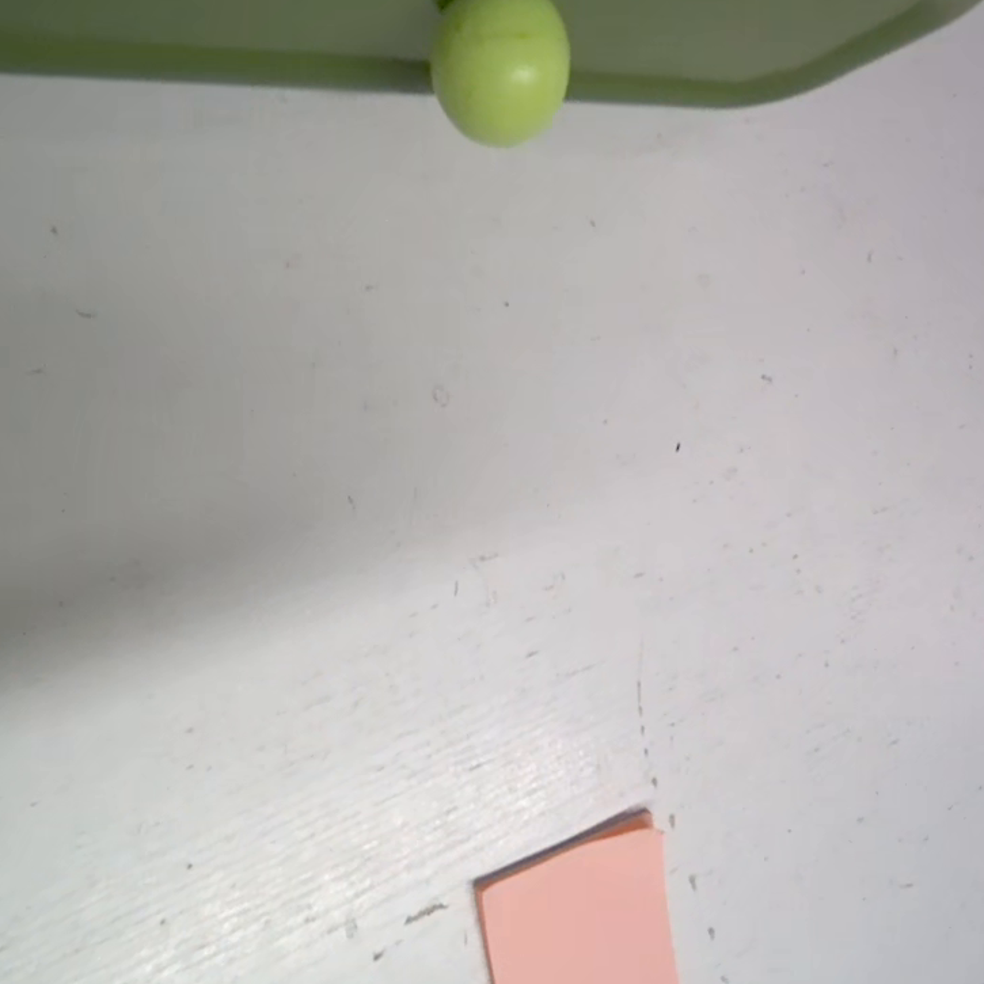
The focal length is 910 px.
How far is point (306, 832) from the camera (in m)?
0.193
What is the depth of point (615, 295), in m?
0.216
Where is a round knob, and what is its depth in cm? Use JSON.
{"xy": [504, 53], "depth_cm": 15.0}
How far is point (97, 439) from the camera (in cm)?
16.8
